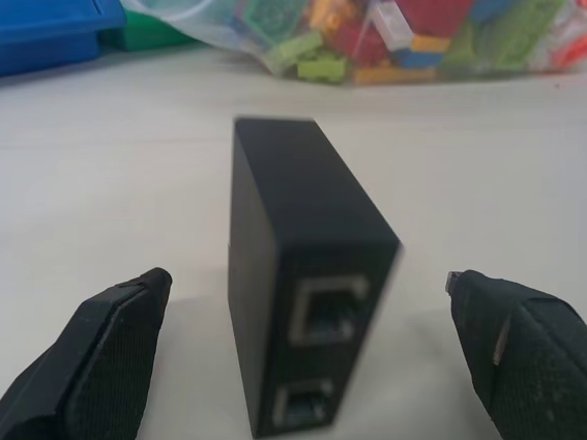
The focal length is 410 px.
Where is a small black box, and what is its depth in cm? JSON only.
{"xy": [314, 248], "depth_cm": 6.1}
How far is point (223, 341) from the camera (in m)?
0.106
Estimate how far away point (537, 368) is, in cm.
6.5
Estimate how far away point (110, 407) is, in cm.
6.7
